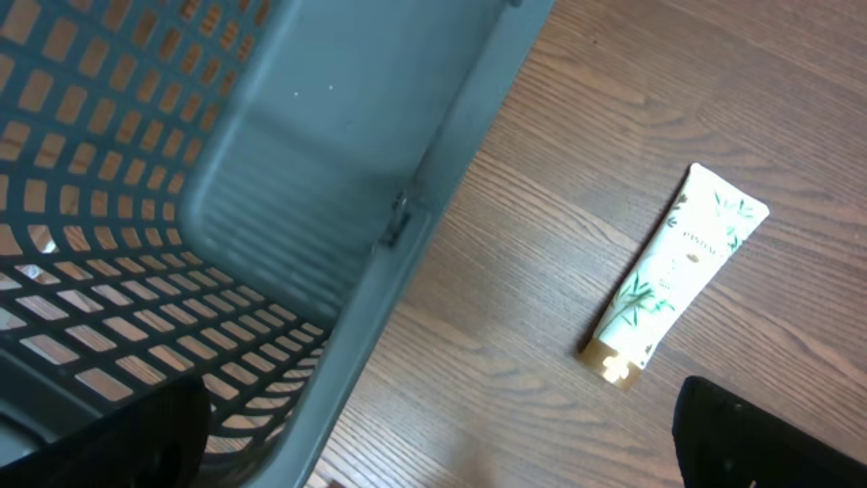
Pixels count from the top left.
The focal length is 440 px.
Input: By how much, and which way, is the tube near (714, 216) off to the side of the gripper? Round it.
Output: 10 inches right.
Input: Lateral offset, tool tip to the basket near (241, 136)? Round it.
Output: Maybe 8 inches left.
Input: Is the tube near (714, 216) still farther away than 7 inches along the line the tool tip is pointing? Write 1 for yes and 0 for no.
Output: 1
